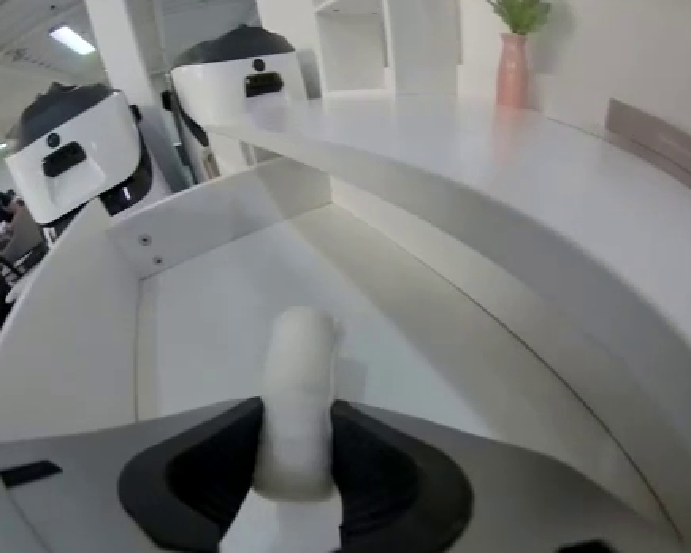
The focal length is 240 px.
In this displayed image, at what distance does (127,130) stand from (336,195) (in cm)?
96.3

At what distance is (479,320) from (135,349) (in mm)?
314

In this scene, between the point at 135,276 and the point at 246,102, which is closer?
the point at 135,276

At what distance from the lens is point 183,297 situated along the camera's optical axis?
0.718 ft

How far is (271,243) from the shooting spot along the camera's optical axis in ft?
0.918

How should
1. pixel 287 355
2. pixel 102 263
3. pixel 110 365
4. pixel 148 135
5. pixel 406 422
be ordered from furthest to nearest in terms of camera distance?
pixel 148 135 > pixel 102 263 > pixel 110 365 > pixel 287 355 > pixel 406 422

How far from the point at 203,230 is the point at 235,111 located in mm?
803

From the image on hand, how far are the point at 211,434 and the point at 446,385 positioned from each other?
14.9 cm

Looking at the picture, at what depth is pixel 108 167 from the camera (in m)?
0.564

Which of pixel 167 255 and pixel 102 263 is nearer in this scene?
pixel 102 263

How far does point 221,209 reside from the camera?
260 mm

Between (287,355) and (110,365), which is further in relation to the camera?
(110,365)

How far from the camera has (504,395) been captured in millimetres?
145

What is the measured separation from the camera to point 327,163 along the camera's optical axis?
10.7 centimetres

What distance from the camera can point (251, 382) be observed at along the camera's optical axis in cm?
15.5

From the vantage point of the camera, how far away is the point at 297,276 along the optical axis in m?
0.236

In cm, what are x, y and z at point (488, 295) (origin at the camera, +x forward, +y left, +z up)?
(19.3, -12.1, -1.5)

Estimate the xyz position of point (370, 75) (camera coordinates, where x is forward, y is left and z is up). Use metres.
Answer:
(0.654, -0.102, 0.644)

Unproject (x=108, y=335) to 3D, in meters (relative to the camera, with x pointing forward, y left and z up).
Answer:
(0.139, 0.198, -0.049)

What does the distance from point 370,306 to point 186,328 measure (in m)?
0.171

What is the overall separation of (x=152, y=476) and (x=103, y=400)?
14.7cm

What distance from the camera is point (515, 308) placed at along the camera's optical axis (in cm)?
17.3

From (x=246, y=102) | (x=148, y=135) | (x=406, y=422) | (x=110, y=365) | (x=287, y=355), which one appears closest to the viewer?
(x=406, y=422)
